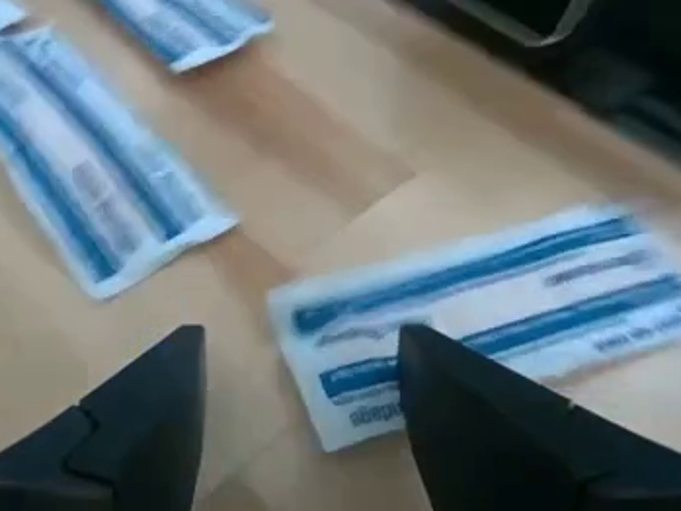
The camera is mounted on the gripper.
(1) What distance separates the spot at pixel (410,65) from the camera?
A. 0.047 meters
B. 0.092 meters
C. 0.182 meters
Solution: C. 0.182 meters
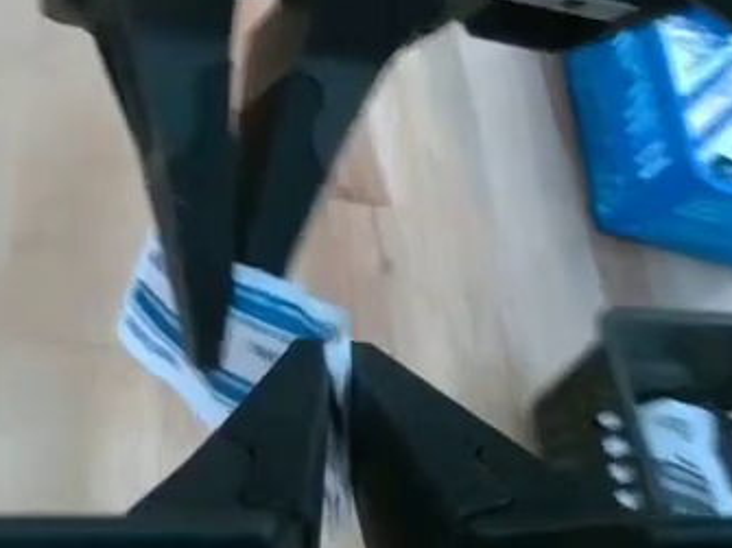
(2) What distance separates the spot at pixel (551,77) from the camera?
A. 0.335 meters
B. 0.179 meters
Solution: A. 0.335 meters
